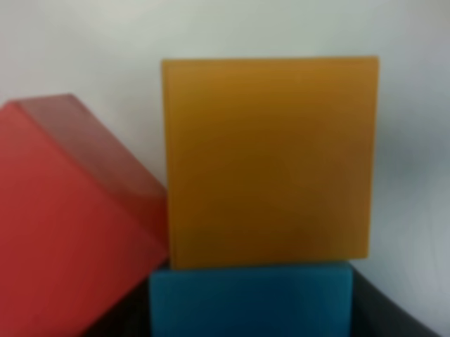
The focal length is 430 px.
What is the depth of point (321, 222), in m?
0.087
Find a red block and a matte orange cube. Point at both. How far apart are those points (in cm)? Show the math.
Red block: pixel (63, 276), depth ≈ 9.4 cm
Matte orange cube: pixel (269, 136), depth ≈ 8.2 cm
Gap across the image ≈ 5.3 cm
Depth gap = 9.4 − 8.2 = 1.2 cm
Distance = √(gap across the image² + depth gap²) = √(5.3² + 1.2²) = 5.4 cm
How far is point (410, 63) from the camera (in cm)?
13.3
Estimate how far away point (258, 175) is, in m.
0.083
